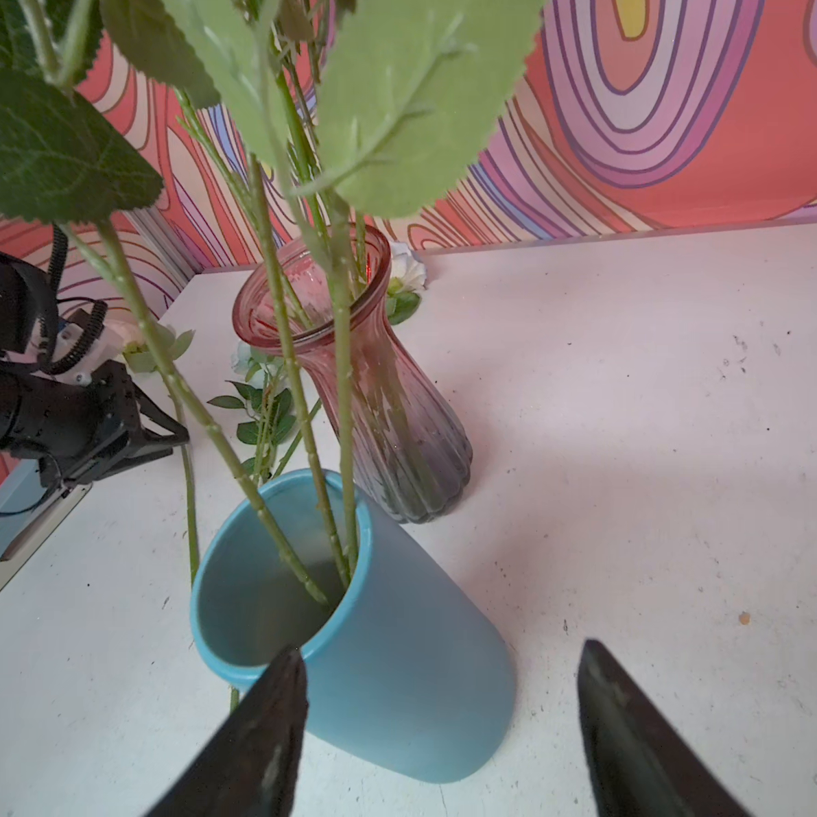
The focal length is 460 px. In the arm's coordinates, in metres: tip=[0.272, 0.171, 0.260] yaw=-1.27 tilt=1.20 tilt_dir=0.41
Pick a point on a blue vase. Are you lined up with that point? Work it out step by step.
Blue vase: at (407, 658)
Spot straight below the gripper: (550, 783)
Offset right in the image ~ -0.036 m
Offset up in the image ~ 0.024 m
Image right, in the arm's axes = (cos(yaw), sin(yaw)) = (cos(-1.27), sin(-1.27)) = (0.296, -0.955)
Image up, in the arm's axes = (-sin(yaw), cos(yaw)) = (0.955, 0.296)
Move = offset right * image right + offset up * image up = -0.036 * (0.296, -0.955) + 0.024 * (0.955, 0.296) = (0.012, 0.041) m
Goal = tip + move = (0.272, 0.171) + (0.012, 0.041) = (0.284, 0.212) m
Distance to move = sqrt(0.012**2 + 0.041**2) = 0.043 m
Lined up (within 0.02 m)? 0.043 >= 0.02, so no
